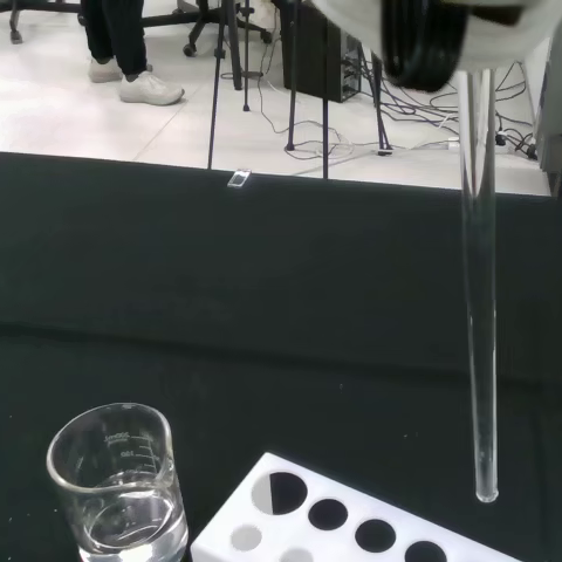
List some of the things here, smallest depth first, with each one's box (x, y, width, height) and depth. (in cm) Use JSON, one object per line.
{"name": "glass beaker", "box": [47, 404, 140, 158], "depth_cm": 45.9}
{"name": "black computer tower", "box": [281, 1, 80, 102], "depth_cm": 292.6}

